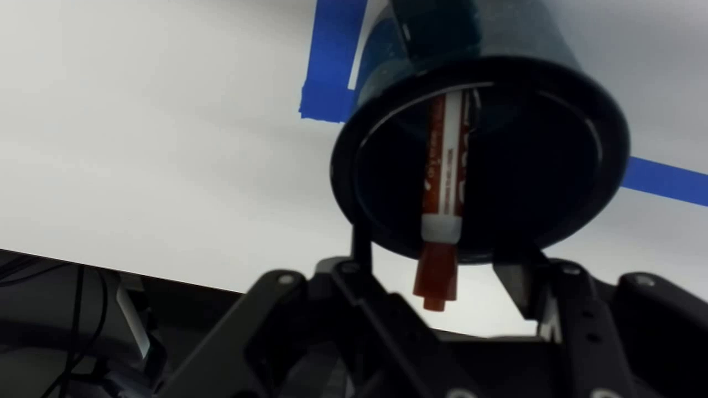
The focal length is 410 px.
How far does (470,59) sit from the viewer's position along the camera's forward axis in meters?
0.113

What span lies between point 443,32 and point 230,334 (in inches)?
4.01

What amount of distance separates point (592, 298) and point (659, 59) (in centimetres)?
16.1

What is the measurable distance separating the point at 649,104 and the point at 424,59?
6.53 inches

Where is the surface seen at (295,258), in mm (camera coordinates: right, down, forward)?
(-54, 50, 354)

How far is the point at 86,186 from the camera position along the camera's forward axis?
31.5cm

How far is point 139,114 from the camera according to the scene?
25.9cm

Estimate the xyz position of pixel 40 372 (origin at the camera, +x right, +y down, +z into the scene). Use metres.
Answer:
(-0.952, 0.519, 1.224)

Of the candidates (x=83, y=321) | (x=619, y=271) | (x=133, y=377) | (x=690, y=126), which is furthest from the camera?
(x=133, y=377)

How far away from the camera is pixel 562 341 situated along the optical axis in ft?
0.282

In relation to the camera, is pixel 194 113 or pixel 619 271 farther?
pixel 619 271

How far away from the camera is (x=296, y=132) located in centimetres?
25.6

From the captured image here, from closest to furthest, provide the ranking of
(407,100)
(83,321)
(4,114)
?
(407,100)
(4,114)
(83,321)

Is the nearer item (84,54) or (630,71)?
(630,71)

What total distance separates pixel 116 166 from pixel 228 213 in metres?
0.085

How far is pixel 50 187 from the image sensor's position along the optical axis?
0.321 meters

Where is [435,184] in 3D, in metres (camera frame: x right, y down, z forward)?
(0.033, -0.007, 0.169)

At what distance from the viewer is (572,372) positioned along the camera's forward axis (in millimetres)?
75

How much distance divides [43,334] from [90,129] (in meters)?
1.087

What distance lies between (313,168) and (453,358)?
211mm

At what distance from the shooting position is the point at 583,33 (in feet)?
0.638

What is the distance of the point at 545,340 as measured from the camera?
0.317 ft

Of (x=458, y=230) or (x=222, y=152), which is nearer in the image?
(x=458, y=230)
